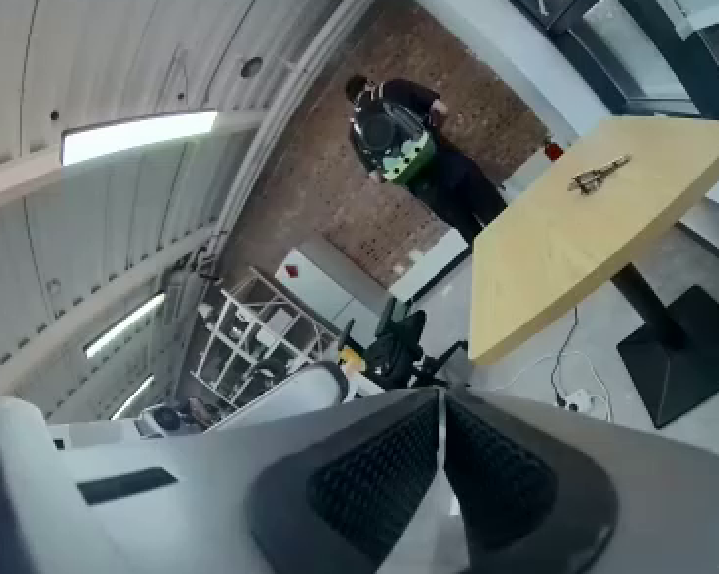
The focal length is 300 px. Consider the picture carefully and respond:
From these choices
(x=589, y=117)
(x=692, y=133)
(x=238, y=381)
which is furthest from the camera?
(x=238, y=381)

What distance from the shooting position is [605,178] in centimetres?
45.9

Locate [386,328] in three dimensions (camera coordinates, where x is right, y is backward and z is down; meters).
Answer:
(0.147, -1.721, 0.239)

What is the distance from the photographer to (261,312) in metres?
4.356

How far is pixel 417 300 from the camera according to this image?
378.0 centimetres

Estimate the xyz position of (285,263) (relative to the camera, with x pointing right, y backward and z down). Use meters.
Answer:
(-0.845, -3.470, -0.257)

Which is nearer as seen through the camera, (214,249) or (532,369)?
(532,369)

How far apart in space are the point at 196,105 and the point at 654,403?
3.586 m

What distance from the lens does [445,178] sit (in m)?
1.869

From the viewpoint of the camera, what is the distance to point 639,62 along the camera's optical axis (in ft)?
2.721

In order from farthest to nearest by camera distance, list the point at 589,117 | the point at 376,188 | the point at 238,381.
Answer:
the point at 238,381 > the point at 376,188 > the point at 589,117

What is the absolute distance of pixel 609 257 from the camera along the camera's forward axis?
0.344m

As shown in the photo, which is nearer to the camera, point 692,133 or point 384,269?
point 692,133

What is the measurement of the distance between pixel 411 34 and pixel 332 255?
2.605m

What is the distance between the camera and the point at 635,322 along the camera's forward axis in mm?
892

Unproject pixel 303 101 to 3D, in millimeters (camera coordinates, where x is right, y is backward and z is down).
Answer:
(-714, -2984, -2006)

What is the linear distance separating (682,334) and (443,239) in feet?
9.201

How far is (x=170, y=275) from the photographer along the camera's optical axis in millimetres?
4301

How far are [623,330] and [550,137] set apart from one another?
226.2 centimetres

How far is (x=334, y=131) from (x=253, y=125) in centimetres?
94.4

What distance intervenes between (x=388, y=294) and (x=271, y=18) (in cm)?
326.1

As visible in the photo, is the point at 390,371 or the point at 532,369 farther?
the point at 390,371

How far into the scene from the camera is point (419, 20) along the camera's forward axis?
214.5 cm
